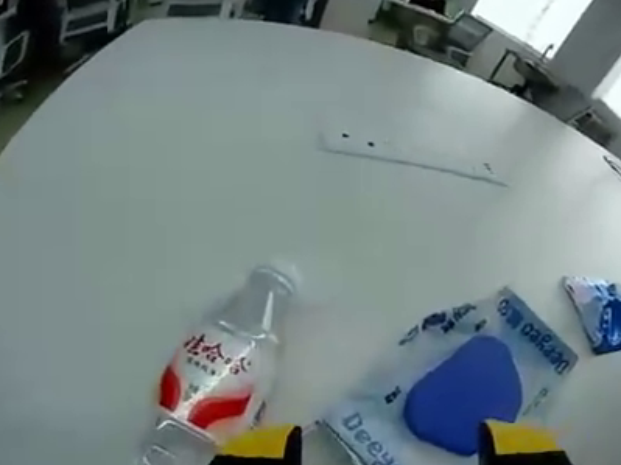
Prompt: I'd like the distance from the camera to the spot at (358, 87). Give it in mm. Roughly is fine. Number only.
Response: 518

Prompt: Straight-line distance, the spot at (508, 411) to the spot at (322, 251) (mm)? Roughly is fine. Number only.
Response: 191

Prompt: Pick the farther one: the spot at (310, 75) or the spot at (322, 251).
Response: spot at (310, 75)

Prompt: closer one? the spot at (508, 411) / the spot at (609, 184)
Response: spot at (508, 411)

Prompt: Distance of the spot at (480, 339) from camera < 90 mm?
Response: no

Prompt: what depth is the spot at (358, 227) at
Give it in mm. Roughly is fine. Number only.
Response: 291

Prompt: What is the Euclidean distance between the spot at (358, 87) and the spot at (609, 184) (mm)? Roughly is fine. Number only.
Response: 825

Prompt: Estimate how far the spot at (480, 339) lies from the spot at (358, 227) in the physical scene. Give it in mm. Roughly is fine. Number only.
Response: 142

